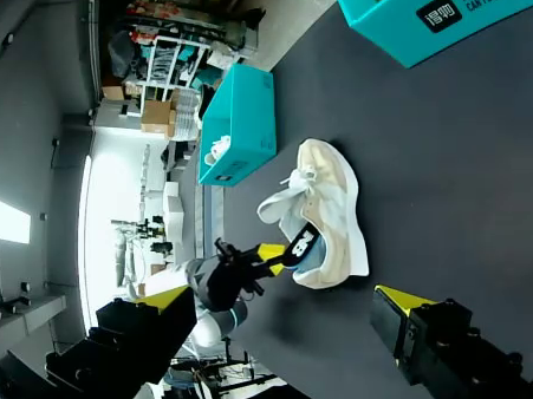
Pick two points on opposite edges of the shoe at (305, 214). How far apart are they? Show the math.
Real span ≈ 16.2 cm
Opposite edges: (262, 221), (355, 208)
Apparent span = √((355 − 262)² + (221 − 208)²) = 94 px
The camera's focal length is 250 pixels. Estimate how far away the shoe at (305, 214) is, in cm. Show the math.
Distance from the camera = focal length × real span / apparent span = 250 × 16.2 / 94 = 43.1 cm
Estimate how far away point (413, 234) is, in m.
0.330
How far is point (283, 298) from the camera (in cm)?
61.8
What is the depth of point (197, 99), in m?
2.834
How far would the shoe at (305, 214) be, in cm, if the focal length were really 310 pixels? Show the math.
Distance from the camera = focal length × real span / apparent span = 310 × 16.2 / 94 = 53.4 cm
